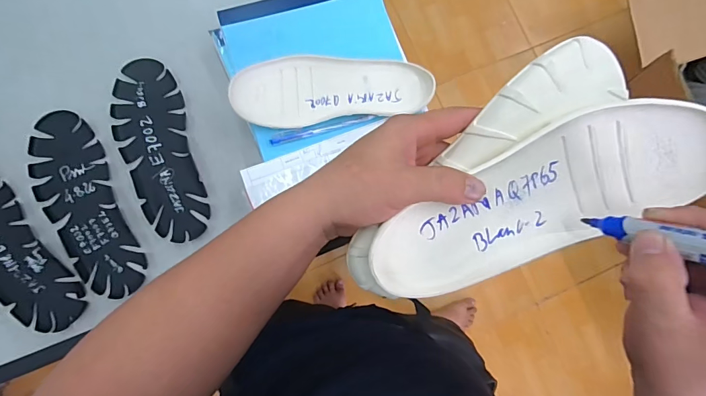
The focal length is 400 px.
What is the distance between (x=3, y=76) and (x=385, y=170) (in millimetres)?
580

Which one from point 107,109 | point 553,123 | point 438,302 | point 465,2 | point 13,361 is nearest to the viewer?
point 553,123

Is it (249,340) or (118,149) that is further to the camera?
(118,149)

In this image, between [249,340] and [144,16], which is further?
[144,16]

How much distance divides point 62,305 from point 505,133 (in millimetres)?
527

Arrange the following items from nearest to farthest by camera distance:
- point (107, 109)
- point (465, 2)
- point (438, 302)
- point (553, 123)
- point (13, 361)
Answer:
point (553, 123)
point (13, 361)
point (107, 109)
point (438, 302)
point (465, 2)

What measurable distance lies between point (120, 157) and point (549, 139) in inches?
19.60

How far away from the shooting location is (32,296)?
1.547 ft

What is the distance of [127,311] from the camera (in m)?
0.253

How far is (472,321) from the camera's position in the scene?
3.946ft

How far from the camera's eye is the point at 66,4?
1.786 ft

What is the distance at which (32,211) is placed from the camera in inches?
19.37

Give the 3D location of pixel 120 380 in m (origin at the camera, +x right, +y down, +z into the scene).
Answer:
(-0.133, 0.105, 0.229)

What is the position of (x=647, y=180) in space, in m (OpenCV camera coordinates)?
(0.206, -0.012, 0.279)

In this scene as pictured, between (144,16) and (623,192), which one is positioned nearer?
(623,192)

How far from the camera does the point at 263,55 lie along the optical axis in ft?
1.670

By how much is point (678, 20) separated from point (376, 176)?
1.320 metres

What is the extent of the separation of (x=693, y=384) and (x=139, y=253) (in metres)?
0.534

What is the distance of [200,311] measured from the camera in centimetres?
24.6

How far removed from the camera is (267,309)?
286mm

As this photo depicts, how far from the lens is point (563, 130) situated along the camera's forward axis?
26.8cm

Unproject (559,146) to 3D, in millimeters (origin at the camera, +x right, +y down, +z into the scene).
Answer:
(140, -35, 271)

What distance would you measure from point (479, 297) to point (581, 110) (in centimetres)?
112.5
